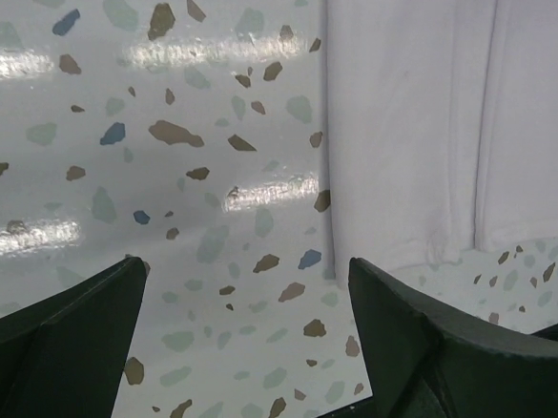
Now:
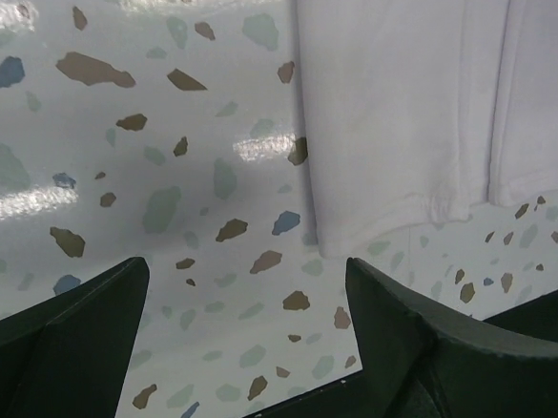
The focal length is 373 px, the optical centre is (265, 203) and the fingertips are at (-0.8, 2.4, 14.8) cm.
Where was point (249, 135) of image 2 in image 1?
[285, 187]
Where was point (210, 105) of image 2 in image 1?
[257, 162]
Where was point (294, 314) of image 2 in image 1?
[312, 340]
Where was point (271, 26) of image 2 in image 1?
[307, 105]
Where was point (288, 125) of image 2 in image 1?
[316, 180]
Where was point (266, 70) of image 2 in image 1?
[301, 137]
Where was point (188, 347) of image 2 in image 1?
[222, 366]
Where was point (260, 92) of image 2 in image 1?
[296, 153]
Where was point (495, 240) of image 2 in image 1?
[482, 283]
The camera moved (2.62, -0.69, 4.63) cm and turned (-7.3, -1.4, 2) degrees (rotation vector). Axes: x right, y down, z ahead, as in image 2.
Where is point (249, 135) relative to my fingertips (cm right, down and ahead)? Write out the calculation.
Match in image 1: (285, 187)
Lens distortion: small
With the camera's turn undone = (285, 187) rotated by (7.3, 1.4, -2) degrees = (293, 138)
Disparity in x = 293 - 249 = 44 px
Pixels from centre = 293 - 265 = 28 px
Depth = (focal length · move right - pixels from centre · move ahead) / disparity = (373 · 2.62 - 28 · 4.63) / 44 = (977.26 - 129.64) / 44 = 847.62 / 44 = 19.3 cm
Right of the camera = (x - centre x) · depth / focal length = (249 - 265) · 19.3 / 373 = -0.8 cm
Down from the camera = (y - centre y) · depth / focal length = (135 - 203) · 19.3 / 373 = -3.5 cm
From the fingertips = (right, down, depth) - fingertips = (-0.8, -3.5, 19.3) - (-0.8, 2.4, 14.8) = (0.0, -5.9, 4.5) cm
Would closing now pinch that exact spot? no
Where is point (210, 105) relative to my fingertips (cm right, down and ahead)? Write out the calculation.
Match in image 1: (257, 162)
Lens distortion: small
With the camera's turn undone = (257, 162) rotated by (7.3, 1.4, -2) degrees = (264, 113)
Disparity in x = 264 - 210 = 54 px
Pixels from centre = 264 - 265 = -1 px
Depth = (focal length · move right - pixels from centre · move ahead) / disparity = (373 · 2.62 - (-1) · 4.63) / 54 = (977.26 - (-4.63)) / 54 = 981.89 / 54 = 18.2 cm
Right of the camera = (x - centre x) · depth / focal length = (210 - 265) · 18.2 / 373 = -2.7 cm
Down from the camera = (y - centre y) · depth / focal length = (105 - 203) · 18.2 / 373 = -4.8 cm
From the fingertips = (right, down, depth) - fingertips = (-2.7, -4.8, 18.2) - (-0.8, 2.4, 14.8) = (-1.9, -7.2, 3.4) cm
Would closing now pinch that exact spot? no
